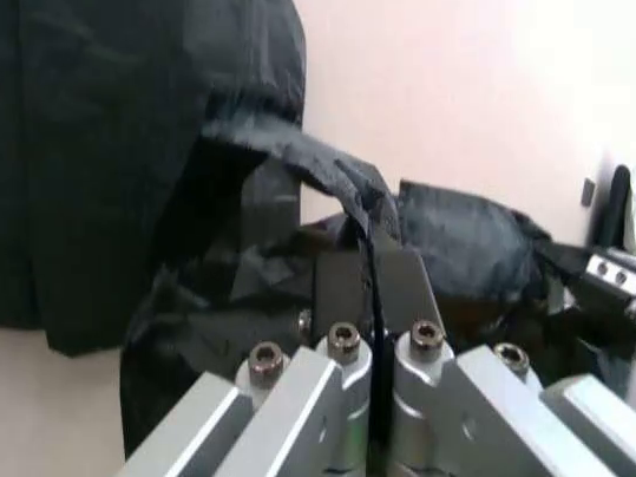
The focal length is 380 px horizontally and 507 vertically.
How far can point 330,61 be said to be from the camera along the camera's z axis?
0.56 meters

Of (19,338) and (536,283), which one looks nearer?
(536,283)

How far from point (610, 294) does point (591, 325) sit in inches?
1.04

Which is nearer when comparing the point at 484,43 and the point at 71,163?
the point at 71,163

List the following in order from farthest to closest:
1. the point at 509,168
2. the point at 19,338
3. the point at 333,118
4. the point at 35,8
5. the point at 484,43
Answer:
the point at 509,168
the point at 484,43
the point at 333,118
the point at 19,338
the point at 35,8

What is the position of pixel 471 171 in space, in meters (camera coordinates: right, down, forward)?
(0.368, -0.118, 0.906)

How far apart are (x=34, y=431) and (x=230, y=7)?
378 mm

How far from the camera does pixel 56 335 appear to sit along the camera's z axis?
14.03 inches

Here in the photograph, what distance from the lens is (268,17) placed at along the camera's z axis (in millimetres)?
438

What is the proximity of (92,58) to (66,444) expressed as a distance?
30.1 centimetres

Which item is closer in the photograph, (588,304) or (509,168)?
(588,304)

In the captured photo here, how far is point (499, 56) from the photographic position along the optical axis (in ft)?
2.94

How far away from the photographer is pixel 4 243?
32.4 centimetres

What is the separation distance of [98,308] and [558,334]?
0.39 m

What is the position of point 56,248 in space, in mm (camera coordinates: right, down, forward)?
(-228, 7, 338)

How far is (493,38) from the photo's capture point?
0.86 m

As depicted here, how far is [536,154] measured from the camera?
3.609ft

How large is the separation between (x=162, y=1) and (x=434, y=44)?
0.53 metres

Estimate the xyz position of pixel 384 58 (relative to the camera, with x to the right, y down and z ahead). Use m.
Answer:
(0.112, -0.225, 0.639)

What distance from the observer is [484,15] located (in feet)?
2.69

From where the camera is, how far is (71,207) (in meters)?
0.34

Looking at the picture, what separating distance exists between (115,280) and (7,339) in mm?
105

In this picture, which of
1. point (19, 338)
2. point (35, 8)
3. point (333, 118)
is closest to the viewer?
point (35, 8)
